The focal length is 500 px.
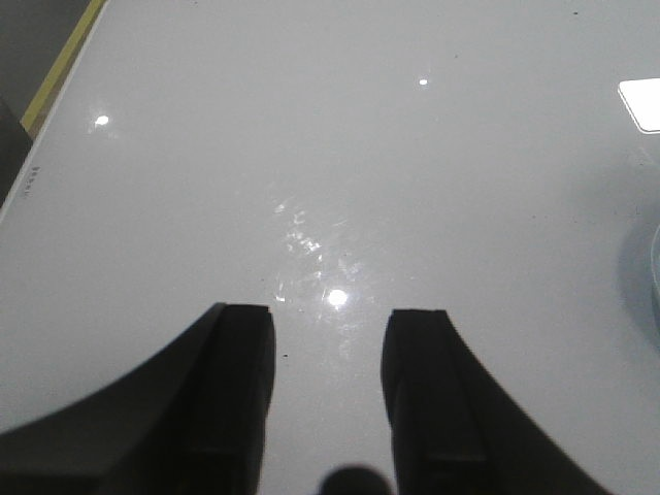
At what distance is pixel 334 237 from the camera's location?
43.8 cm

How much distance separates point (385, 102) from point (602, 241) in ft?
0.835

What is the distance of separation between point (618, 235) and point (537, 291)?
87 mm

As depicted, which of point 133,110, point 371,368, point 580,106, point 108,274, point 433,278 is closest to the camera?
point 371,368

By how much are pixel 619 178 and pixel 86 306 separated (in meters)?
0.467

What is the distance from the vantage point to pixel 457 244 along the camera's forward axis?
42.0 centimetres

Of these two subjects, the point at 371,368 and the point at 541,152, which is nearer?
the point at 371,368

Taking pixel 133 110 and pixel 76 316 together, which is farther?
pixel 133 110

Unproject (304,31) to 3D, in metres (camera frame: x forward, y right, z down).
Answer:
(0.647, -0.033, -0.246)

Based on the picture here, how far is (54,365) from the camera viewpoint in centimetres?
39.0

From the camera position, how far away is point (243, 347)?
0.099 metres

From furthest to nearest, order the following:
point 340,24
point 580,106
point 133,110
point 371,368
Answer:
point 340,24
point 133,110
point 580,106
point 371,368

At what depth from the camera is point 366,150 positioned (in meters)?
0.501

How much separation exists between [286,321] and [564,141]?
31.0 cm

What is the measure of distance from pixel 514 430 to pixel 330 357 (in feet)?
0.994

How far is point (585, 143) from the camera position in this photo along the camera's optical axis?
475 millimetres

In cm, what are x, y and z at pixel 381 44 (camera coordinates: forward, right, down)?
(60.9, 6.0, -21.6)

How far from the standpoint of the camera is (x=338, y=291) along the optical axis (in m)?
0.404

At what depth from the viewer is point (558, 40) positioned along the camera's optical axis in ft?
1.892

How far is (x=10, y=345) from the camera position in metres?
0.405

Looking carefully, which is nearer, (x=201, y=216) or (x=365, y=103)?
(x=201, y=216)

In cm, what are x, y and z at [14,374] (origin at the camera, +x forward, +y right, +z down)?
(38.8, -24.1, 11.4)

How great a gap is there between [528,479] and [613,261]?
381mm
